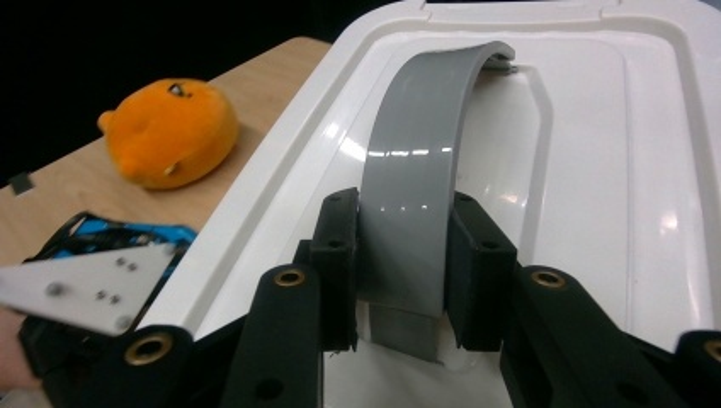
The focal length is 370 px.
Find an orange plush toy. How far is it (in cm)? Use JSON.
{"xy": [170, 128], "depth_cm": 39.5}
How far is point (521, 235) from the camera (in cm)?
11.9
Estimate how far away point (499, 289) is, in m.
0.075
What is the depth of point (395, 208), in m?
0.093
